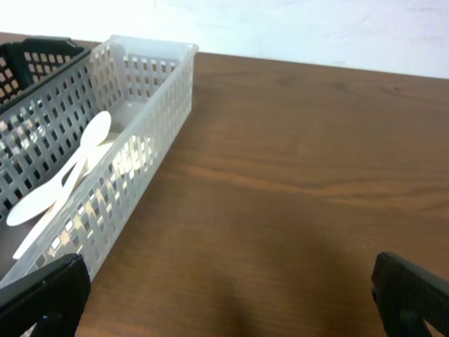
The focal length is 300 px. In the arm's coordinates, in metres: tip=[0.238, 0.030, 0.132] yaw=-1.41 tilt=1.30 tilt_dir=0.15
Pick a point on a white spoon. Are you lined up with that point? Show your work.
White spoon: at (36, 201)
Going straight down, the gripper lands: below the image
Error right in the image ~ -0.175 m
Error up in the image ~ 0.144 m
Image right, in the arm's axes = (cos(yaw), sin(yaw)) = (cos(-1.41), sin(-1.41)) = (0.160, -0.987)
Image up, in the arm's axes = (-sin(yaw), cos(yaw)) = (0.987, 0.160)
Move = error right * image right + error up * image up = -0.175 * (0.160, -0.987) + 0.144 * (0.987, 0.160) = (0.114, 0.196) m
Goal = tip + move = (0.238, 0.030) + (0.114, 0.196) = (0.352, 0.226) m
Length of the move = sqrt(0.114**2 + 0.196**2) = 0.227 m
Lined up (within 0.02 m)? 0.227 >= 0.02, so no
